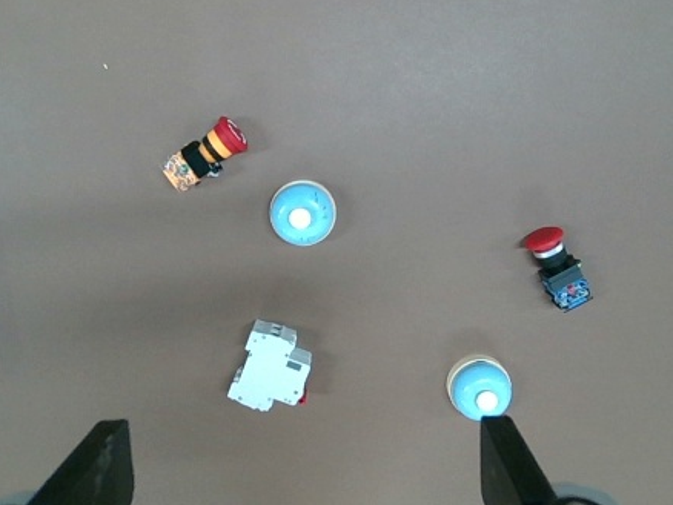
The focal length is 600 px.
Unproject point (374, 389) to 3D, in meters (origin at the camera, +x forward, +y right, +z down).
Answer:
(0.624, 0.039, 0.141)

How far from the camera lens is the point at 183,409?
0.630 metres

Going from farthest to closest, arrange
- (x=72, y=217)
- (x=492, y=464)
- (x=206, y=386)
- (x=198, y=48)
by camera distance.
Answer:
1. (x=206, y=386)
2. (x=72, y=217)
3. (x=198, y=48)
4. (x=492, y=464)

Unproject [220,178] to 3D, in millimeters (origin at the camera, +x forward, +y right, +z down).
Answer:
(577, -113, -72)

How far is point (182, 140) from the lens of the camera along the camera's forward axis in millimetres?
569

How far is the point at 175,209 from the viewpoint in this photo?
583 mm

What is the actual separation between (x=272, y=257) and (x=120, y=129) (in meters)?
0.191

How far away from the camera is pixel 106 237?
0.590 m

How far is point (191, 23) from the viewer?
54.4 centimetres

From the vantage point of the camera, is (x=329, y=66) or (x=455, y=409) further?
(x=455, y=409)

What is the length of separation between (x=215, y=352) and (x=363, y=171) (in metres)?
0.238

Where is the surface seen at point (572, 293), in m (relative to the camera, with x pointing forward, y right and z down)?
(0.572, 0.227, 0.040)

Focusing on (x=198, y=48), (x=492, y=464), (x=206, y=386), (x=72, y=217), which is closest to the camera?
(x=492, y=464)

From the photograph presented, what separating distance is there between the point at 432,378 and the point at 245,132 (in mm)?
313

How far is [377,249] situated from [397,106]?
141mm

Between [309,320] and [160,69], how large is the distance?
0.284m

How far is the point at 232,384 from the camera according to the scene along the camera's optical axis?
585 millimetres

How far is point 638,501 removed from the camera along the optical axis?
0.651m

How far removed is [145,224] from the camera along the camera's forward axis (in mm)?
587

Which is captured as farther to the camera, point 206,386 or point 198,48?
point 206,386

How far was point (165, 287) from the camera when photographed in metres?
0.601

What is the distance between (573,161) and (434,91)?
15.4 centimetres

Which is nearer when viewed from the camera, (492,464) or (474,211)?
(492,464)
